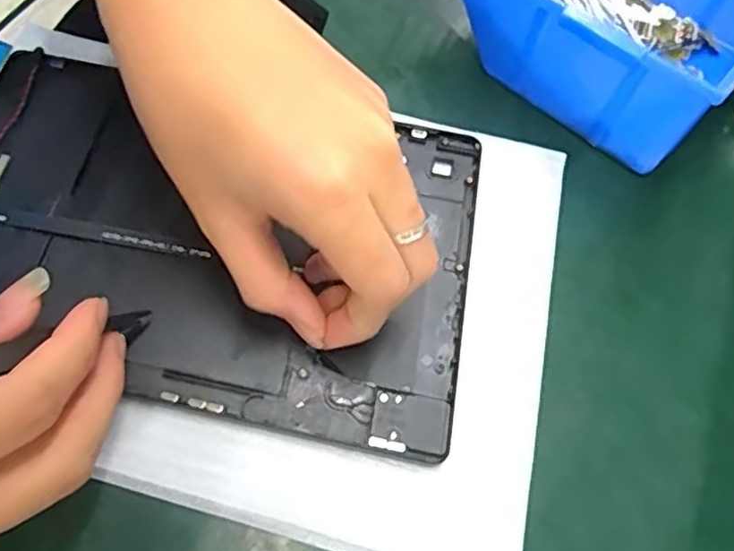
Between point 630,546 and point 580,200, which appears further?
point 580,200

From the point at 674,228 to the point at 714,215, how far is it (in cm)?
2.2

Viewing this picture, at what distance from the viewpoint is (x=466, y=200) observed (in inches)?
12.35

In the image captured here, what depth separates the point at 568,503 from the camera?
263mm

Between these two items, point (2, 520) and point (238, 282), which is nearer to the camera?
point (2, 520)

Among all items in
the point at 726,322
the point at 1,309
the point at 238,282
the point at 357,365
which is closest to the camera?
the point at 1,309

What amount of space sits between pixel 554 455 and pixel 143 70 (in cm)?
21.1

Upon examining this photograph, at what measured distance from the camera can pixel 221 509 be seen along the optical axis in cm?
24.3

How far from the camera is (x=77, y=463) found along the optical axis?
20.3 centimetres

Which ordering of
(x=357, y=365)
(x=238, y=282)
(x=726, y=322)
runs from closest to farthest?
1. (x=238, y=282)
2. (x=357, y=365)
3. (x=726, y=322)

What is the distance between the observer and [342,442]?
258 mm

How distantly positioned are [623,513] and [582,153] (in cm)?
16.7

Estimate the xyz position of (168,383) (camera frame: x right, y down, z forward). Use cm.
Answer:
(-7.8, 4.2, 25.7)

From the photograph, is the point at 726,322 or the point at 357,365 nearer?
the point at 357,365

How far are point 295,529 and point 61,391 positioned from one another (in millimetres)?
101

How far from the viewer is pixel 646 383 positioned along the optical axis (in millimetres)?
289

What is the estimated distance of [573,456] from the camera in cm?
27.1

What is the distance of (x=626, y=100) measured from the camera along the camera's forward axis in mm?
300

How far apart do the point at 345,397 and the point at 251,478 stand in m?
0.048

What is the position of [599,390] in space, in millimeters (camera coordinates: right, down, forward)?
(94, 47, 285)

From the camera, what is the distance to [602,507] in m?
0.262

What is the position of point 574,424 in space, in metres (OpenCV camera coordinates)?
(0.081, 0.059, 0.277)

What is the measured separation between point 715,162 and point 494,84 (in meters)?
0.113
